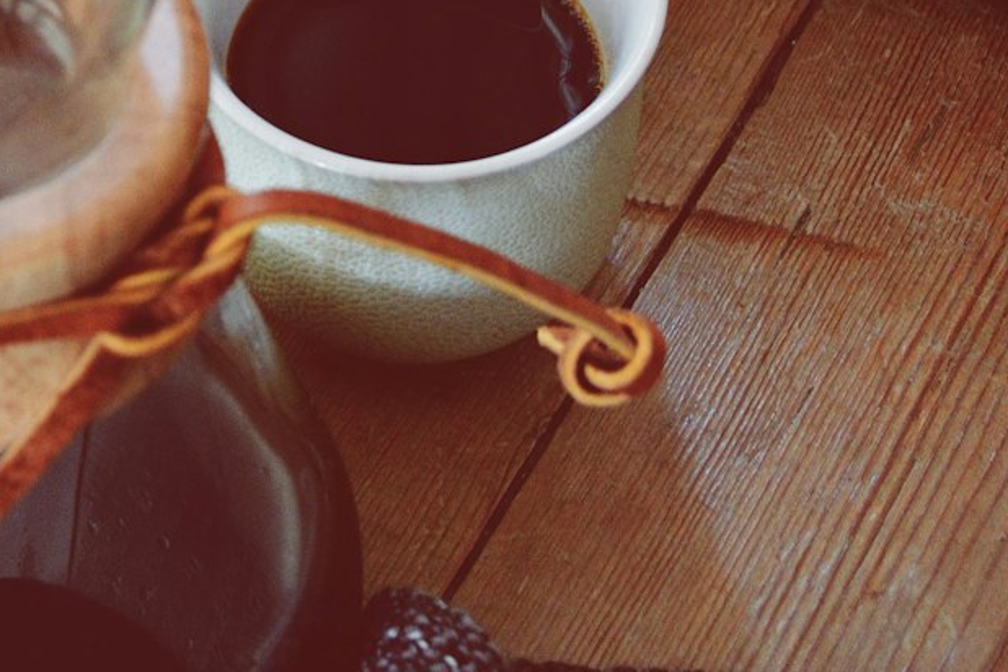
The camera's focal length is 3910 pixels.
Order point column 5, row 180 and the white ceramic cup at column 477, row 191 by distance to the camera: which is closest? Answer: point column 5, row 180
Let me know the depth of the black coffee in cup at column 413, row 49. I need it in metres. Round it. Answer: 0.63 m
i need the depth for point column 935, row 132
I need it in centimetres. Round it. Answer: 67 cm
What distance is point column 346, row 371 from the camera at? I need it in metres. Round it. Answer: 0.64 m
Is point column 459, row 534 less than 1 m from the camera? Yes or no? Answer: yes
